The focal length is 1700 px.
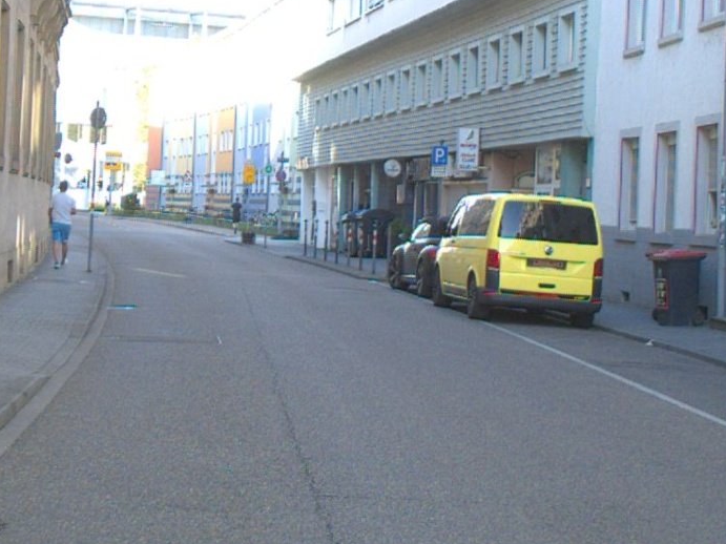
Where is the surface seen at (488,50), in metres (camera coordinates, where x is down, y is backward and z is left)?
(-5.04, -41.04, -2.96)

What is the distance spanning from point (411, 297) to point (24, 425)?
18.1 meters

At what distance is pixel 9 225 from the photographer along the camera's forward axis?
25.1 m

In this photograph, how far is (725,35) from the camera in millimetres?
26280

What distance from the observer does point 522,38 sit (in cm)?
3836

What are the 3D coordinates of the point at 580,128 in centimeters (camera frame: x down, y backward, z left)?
(-268, -3368, -420)

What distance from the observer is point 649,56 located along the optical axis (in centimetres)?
3029

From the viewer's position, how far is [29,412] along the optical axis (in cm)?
1229

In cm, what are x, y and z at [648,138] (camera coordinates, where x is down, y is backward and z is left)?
(-223, -3025, -494)

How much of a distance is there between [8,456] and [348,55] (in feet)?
159

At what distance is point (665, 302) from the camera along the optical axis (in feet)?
85.9

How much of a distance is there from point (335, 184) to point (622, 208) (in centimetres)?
3331

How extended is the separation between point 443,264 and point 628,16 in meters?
6.04

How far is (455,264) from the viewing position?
28.3m

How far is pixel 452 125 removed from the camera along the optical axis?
146 ft

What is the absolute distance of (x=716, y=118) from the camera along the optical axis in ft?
87.4
